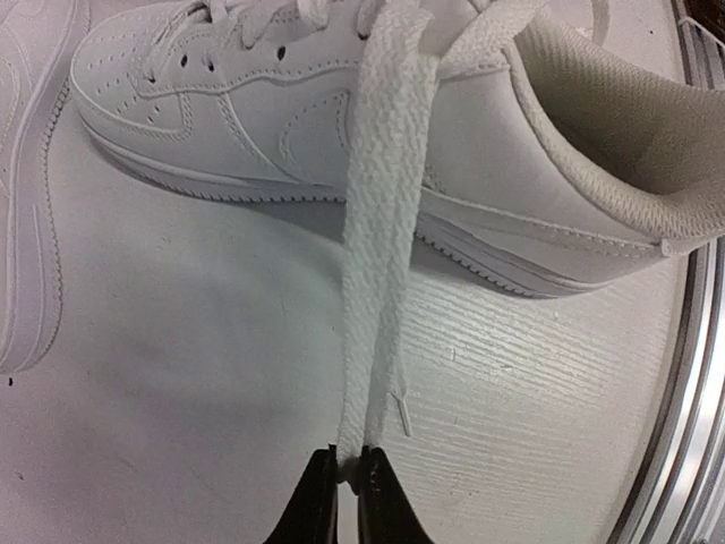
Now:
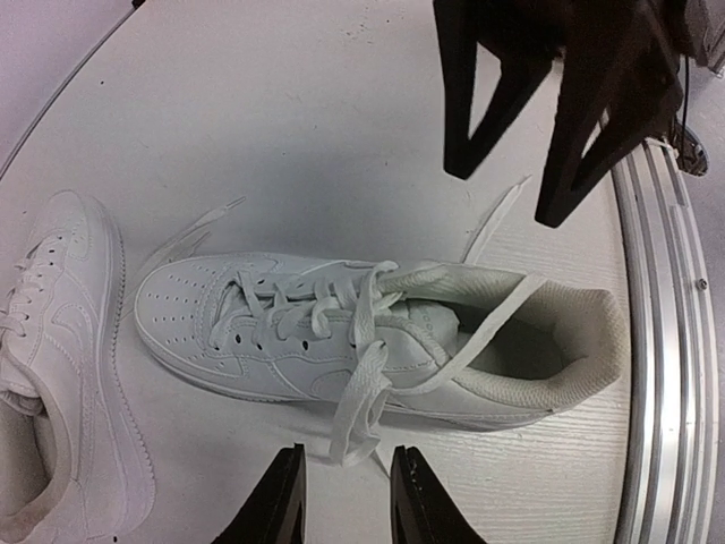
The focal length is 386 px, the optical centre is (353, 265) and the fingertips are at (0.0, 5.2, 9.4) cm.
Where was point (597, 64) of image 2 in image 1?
out of view
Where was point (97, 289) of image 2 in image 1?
[41, 52]
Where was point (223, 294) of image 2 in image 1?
[183, 17]
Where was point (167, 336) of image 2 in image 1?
[98, 83]
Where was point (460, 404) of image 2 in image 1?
[528, 188]
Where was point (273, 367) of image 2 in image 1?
[226, 105]
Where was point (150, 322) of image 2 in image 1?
[84, 71]
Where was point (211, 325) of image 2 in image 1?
[151, 47]
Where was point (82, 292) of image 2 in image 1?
[17, 49]
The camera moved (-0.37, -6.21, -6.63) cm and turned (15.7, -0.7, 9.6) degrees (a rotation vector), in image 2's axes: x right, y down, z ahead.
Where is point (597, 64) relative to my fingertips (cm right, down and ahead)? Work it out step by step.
Match in image 1: out of view, so can't triangulate
Estimated depth ~ 8.5 cm
Right of the camera ~ 7.0 cm
Down from the camera ~ -5.8 cm
From the fingertips = (right, down, depth) - fingertips = (7.0, -5.8, 8.5) - (0.0, 5.2, 9.4) = (7.0, -11.0, -0.9) cm
Between the fingers? no
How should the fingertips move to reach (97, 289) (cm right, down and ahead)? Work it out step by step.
Match in image 1: (41, 52)
Lens distortion: too large to triangulate
Estimated depth ~ 23.7 cm
Right of the camera ~ -18.4 cm
Down from the camera ~ 1.8 cm
From the fingertips = (right, down, depth) - fingertips = (-18.4, 1.8, 23.7) - (0.0, 5.2, 9.4) = (-18.4, -3.4, 14.3) cm
Between the fingers? no
